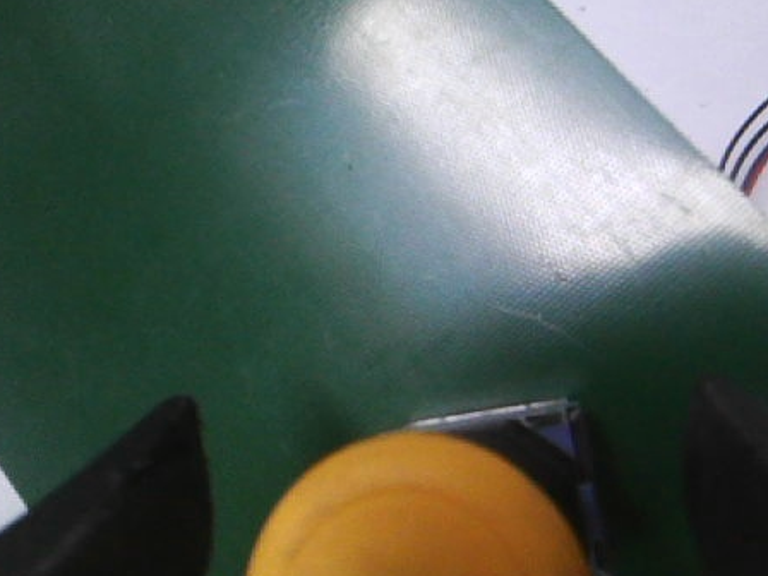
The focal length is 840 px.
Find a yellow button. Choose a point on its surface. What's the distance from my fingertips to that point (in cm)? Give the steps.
Where the fingertips would meet: pixel (452, 452), depth: about 11.7 cm
Yellow button: pixel (414, 542), depth: about 9.7 cm
Ahead = object depth - fingertip depth = 9.7 - 11.7 = -2.0 cm
Right of the fingertips: about -0.5 cm
Down from the fingertips: about 0.5 cm
Straight-line distance = sqrt(ahead^2 + right^2 + down^2) = sqrt((-2.0)^2 + (-0.5)^2 + 0.5^2) = 2.1 cm
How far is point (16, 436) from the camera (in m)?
0.171
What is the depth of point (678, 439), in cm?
14.9
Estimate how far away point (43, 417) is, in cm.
17.1
